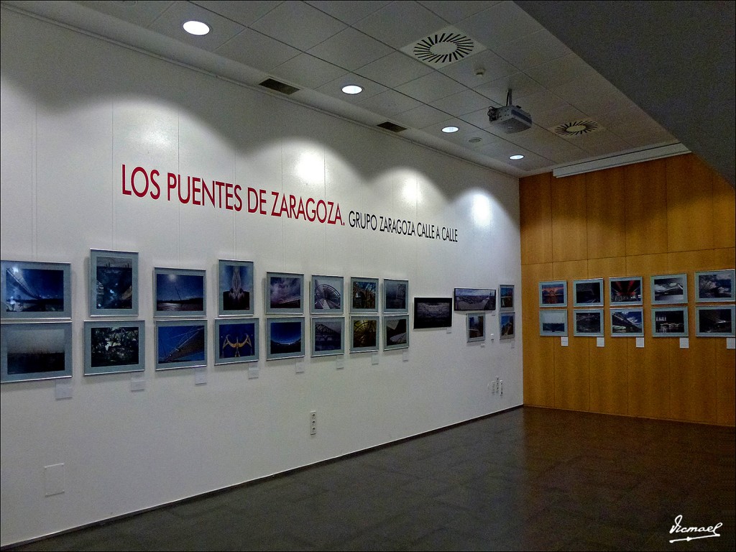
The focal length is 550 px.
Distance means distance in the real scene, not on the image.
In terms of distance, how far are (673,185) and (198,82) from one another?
8.54 m

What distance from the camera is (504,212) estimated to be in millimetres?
11812

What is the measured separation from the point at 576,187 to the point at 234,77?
7.62 m

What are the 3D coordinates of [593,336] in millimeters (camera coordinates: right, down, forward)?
(4549, 1212, 11062)

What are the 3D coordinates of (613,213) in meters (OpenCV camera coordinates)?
(4.89, -1.24, 10.91)

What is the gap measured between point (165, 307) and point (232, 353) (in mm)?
1018

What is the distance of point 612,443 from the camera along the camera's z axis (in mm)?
8461

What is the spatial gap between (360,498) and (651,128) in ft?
24.2

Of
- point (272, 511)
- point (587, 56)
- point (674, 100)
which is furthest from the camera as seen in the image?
point (272, 511)

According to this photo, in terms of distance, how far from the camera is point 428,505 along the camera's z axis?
589 cm

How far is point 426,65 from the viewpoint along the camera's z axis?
6629 mm

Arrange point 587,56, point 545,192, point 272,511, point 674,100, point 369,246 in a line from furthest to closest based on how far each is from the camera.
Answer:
point 545,192, point 369,246, point 272,511, point 674,100, point 587,56

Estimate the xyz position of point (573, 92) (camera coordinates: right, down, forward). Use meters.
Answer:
(2.77, -2.48, 7.40)

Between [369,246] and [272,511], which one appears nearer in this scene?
[272,511]

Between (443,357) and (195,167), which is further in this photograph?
(443,357)

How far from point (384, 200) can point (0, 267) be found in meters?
5.46

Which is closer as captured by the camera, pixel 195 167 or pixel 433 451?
pixel 195 167

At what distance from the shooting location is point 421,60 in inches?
256

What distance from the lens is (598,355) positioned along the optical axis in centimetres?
1100

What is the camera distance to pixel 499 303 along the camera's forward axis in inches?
452

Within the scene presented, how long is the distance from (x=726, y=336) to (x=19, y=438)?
34.2ft

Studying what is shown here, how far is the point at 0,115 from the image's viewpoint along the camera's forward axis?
16.6 ft

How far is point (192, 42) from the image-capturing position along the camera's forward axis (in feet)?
19.3
